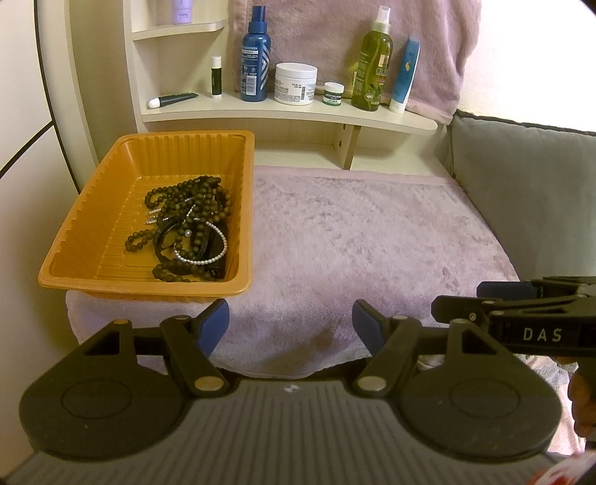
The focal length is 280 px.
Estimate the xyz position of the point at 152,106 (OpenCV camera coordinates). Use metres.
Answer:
(-0.217, -0.205, 0.360)

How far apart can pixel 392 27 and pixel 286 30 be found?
179 mm

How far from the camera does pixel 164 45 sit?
1.148 ft

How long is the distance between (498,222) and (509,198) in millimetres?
46

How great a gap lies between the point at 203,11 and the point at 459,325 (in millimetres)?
498

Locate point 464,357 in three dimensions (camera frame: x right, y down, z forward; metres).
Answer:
(0.049, 0.033, 0.063)

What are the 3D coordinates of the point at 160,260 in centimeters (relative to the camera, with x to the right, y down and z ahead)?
(-14.0, 2.2, 27.4)

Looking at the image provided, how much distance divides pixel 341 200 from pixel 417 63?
0.272 meters

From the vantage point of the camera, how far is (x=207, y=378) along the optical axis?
61 millimetres

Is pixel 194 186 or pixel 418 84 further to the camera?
pixel 418 84

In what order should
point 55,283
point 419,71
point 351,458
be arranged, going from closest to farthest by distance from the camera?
point 351,458
point 55,283
point 419,71

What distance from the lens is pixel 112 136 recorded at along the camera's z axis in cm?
46.4

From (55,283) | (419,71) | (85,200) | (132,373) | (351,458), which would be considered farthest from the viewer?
(419,71)

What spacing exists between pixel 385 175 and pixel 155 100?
1.328 ft

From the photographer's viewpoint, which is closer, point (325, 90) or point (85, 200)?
point (85, 200)

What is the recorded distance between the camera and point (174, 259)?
0.901ft

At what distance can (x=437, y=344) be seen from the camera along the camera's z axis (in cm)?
7.9

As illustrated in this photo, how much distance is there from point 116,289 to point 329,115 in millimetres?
361

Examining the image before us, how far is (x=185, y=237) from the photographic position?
29.7 centimetres

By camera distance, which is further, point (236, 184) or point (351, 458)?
point (236, 184)

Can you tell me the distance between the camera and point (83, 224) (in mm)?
256

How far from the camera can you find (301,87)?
14.78 inches

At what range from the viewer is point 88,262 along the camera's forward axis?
25.8 cm
